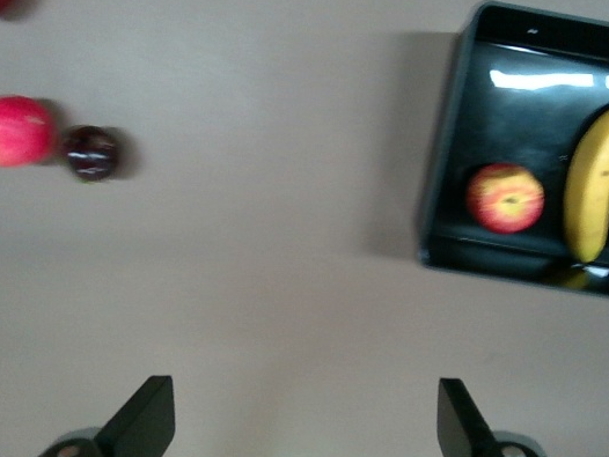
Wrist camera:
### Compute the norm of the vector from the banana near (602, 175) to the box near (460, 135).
Approximately 0.151 metres.

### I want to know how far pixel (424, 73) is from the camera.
About 0.476 metres.

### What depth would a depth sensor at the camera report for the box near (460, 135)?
That's 0.490 metres.

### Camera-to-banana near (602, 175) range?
It's 0.445 metres away.

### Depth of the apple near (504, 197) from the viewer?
It's roughly 0.437 metres from the lens.

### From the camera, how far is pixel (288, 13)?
Maybe 0.474 metres.

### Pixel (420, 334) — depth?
0.557 metres from the camera.

